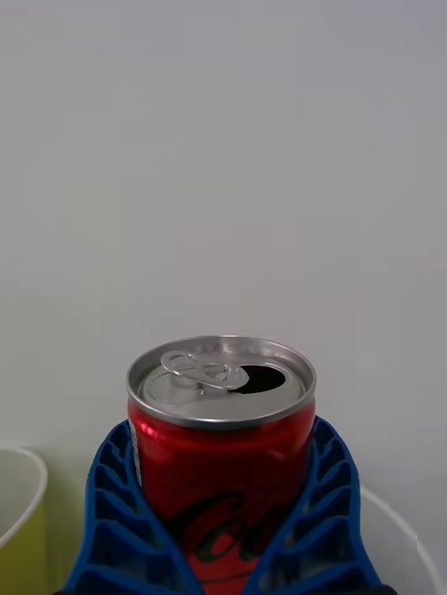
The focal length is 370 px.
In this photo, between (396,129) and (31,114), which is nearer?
(396,129)

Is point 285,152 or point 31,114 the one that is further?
point 31,114

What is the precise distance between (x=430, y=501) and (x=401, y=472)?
0.03m

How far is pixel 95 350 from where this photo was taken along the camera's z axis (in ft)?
1.12

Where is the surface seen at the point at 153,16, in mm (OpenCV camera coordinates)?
(-59, -240, 307)

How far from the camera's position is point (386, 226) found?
0.955ft

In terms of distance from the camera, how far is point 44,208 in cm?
33.7

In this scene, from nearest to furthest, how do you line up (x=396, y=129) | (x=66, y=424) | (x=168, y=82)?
(x=396, y=129)
(x=168, y=82)
(x=66, y=424)

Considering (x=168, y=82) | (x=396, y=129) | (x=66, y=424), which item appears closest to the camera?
(x=396, y=129)

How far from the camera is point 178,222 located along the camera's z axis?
32.0 cm

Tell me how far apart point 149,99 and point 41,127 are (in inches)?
4.12

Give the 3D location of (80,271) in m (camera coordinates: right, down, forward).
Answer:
(-0.131, -0.025, 0.338)

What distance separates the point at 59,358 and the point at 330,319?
0.828 ft

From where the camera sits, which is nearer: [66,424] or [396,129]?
[396,129]

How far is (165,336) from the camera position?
0.32 meters

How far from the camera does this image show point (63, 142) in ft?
1.08

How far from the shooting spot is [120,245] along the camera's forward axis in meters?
0.33

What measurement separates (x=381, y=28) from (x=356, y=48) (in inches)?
0.88

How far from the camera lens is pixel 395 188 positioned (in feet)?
0.94

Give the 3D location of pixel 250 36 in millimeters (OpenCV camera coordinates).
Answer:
(24, -216, 298)

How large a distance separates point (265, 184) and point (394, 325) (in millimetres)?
156

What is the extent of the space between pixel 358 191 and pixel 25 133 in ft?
0.99

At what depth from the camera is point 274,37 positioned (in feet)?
0.97
